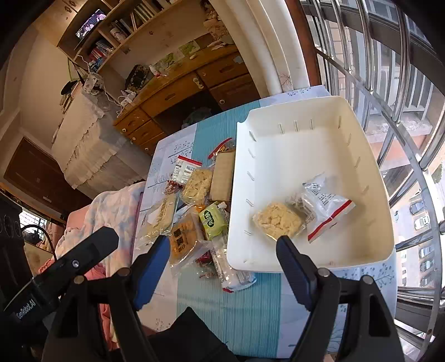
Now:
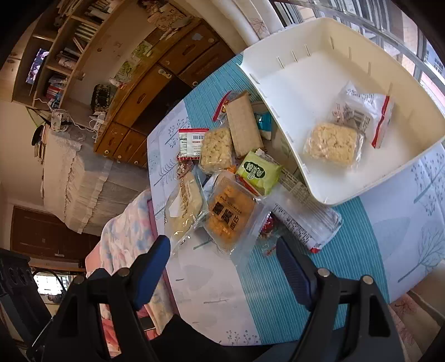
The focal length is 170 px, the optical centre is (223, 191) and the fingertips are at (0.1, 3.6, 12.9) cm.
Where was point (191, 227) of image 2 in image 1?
[156, 237]
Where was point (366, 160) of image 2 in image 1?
[300, 246]
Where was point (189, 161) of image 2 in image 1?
[176, 186]
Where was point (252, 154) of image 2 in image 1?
[213, 206]
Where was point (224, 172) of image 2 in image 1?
[193, 208]
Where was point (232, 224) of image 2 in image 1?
[180, 248]
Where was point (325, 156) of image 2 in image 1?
[265, 229]
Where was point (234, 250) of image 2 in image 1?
[176, 265]
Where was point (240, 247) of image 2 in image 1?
[181, 265]
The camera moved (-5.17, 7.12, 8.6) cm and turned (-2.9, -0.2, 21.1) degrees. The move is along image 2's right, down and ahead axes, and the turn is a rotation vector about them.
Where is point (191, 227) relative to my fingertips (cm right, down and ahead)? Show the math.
Same point in image 1: (156, 237)
Lens distortion: too large to triangulate
Depth by eye ~ 26.8 cm
Right of the camera = (x - centre x) * depth / focal length = (191 - 223) * 26.8 / 170 = -5.0 cm
Down from the camera = (y - centre y) * depth / focal length = (227 - 191) * 26.8 / 170 = 5.7 cm
Offset = (right, down, depth) - fingertips = (-5.0, 5.7, 26.8) - (0.1, 3.6, 12.9) = (-5.1, 2.1, 13.9) cm
Is that point where the fingertips would close? no
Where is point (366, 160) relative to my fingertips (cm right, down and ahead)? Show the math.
Same point in image 1: (300, 246)
Lens distortion: too large to triangulate
Depth by eye ~ 18.4 cm
Right of the camera ~ 21.5 cm
Down from the camera ~ -4.7 cm
Offset = (right, down, depth) - fingertips = (21.5, -4.7, 18.4) - (0.1, 3.6, 12.9) = (21.4, -8.3, 5.5) cm
Is that point where the fingertips would close? no
